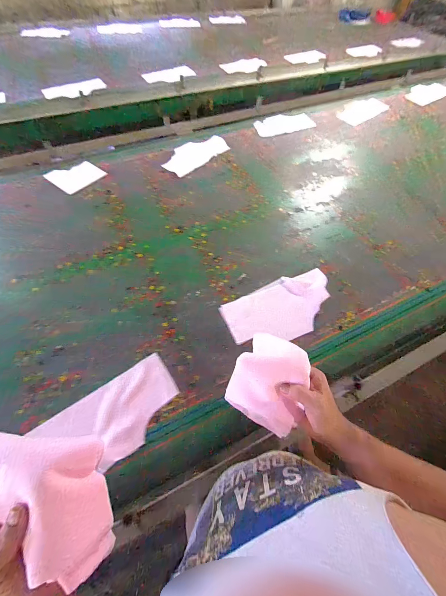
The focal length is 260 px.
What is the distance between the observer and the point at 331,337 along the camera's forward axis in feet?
2.27

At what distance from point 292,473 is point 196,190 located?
90.5 centimetres

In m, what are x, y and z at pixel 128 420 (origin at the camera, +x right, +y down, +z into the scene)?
(-0.206, 0.269, 0.593)

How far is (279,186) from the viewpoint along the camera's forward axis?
3.218ft

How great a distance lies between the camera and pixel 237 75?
1496 mm

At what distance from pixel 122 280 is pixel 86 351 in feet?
0.71

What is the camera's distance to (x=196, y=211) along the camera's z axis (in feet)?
3.01

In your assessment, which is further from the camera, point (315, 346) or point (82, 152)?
point (82, 152)

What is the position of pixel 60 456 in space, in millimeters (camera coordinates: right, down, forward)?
(-199, 194, 337)

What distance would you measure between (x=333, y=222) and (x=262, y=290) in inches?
15.63

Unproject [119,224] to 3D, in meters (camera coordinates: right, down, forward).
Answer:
(-0.351, -0.253, 0.893)

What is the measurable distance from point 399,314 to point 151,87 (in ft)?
5.45

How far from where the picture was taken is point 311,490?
0.32 meters

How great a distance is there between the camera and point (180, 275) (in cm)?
78.8

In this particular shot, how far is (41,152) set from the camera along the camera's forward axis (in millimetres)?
1051

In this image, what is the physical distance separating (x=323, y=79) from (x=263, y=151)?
0.93 metres

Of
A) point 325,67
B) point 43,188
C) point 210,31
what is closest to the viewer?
point 43,188

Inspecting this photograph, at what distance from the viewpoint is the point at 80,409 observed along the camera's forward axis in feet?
2.03

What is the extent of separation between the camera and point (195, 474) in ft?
1.80

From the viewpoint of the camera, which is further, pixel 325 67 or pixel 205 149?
pixel 325 67

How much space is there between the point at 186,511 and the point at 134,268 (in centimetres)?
60.1

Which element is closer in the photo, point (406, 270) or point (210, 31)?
point (406, 270)

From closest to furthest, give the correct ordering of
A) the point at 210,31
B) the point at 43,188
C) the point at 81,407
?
the point at 81,407 < the point at 43,188 < the point at 210,31
